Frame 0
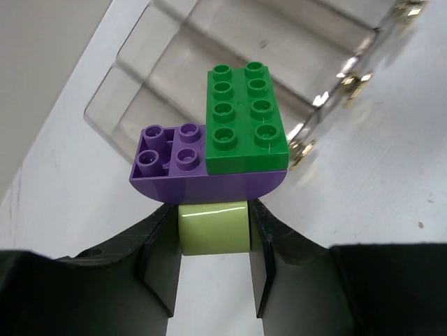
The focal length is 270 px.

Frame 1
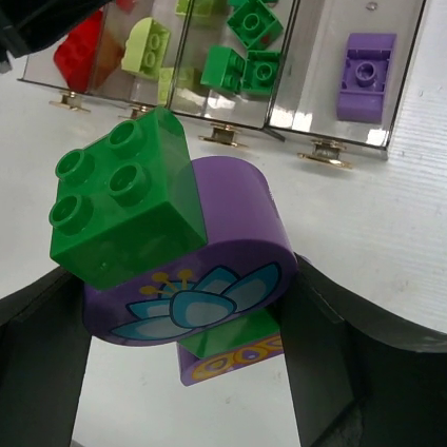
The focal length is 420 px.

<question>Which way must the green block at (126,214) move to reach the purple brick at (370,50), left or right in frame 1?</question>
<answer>right</answer>
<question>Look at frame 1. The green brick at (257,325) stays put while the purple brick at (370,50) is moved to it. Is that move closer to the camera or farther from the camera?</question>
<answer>closer</answer>
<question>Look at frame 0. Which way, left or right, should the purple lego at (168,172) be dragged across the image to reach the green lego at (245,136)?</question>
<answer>right</answer>
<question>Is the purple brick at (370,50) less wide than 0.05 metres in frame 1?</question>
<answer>yep</answer>
